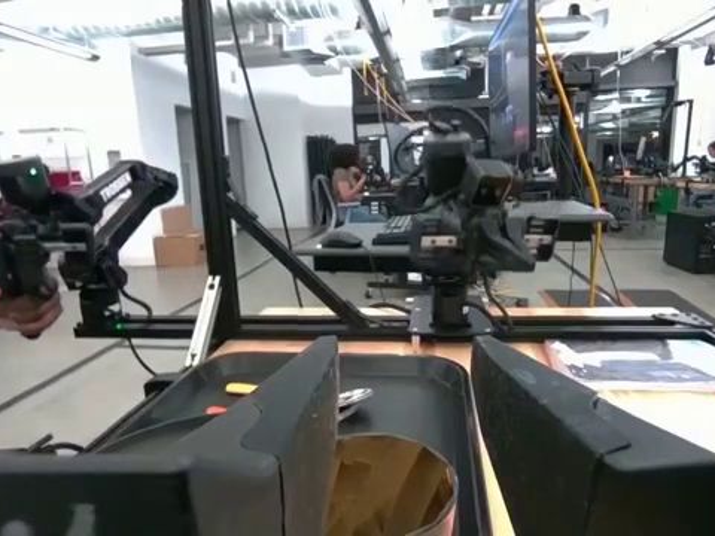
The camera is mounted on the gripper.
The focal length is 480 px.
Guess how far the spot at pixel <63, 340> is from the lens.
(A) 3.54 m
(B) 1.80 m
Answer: A
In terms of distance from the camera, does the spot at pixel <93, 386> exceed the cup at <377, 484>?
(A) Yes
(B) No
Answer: A
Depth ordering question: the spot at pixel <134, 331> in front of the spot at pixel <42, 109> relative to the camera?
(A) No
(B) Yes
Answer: B
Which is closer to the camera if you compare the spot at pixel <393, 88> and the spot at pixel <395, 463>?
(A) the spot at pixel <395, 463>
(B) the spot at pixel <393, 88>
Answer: A
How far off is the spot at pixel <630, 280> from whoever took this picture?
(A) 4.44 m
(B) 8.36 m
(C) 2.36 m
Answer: A
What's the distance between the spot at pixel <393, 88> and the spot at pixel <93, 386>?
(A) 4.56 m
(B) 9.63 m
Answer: A
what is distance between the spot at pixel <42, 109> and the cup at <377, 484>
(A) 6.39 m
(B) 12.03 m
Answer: A
